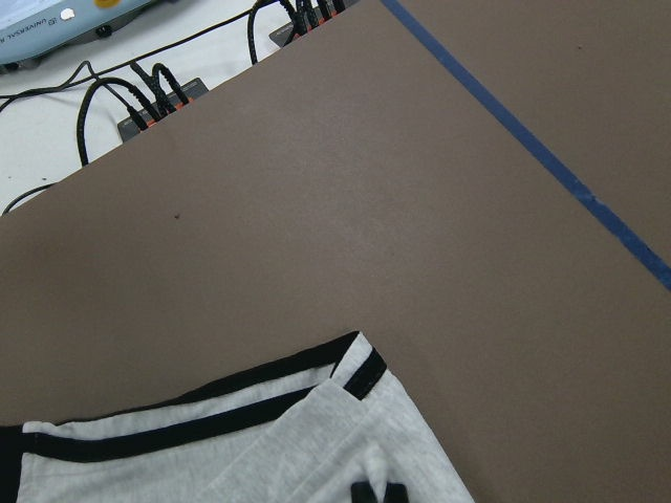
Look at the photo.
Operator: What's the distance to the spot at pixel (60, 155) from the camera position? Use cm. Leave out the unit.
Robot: 48.6
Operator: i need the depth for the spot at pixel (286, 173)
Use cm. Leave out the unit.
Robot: 32.3
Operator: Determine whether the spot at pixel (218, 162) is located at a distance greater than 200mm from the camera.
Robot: Yep
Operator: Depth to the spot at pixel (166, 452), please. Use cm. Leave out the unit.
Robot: 25.4
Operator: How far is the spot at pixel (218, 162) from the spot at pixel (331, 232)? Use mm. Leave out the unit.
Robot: 98
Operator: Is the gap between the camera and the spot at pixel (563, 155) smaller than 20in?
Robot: Yep
